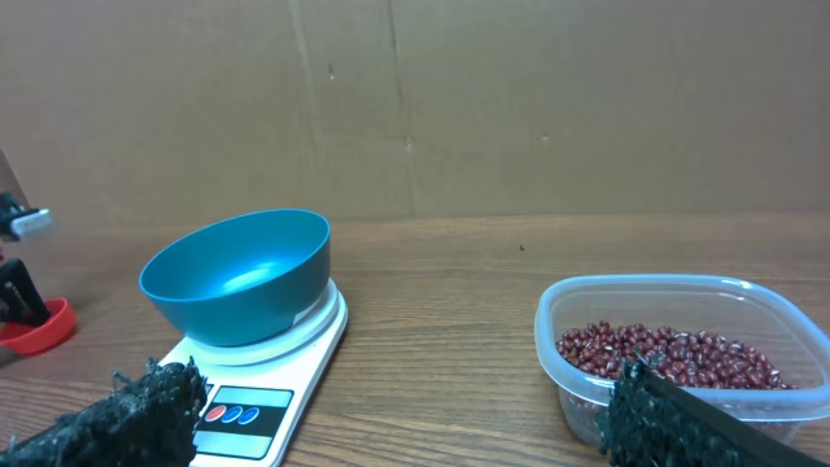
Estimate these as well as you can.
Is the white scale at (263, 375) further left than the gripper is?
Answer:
yes
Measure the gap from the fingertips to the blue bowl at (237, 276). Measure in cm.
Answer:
approximately 39.7 cm
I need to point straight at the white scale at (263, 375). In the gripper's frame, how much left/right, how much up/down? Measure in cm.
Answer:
12.2 cm to the left; 17.8 cm down
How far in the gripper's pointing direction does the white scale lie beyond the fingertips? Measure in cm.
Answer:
approximately 19.0 cm
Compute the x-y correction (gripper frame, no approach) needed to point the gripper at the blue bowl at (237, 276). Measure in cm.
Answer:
18.7 cm to the left; 15.8 cm down
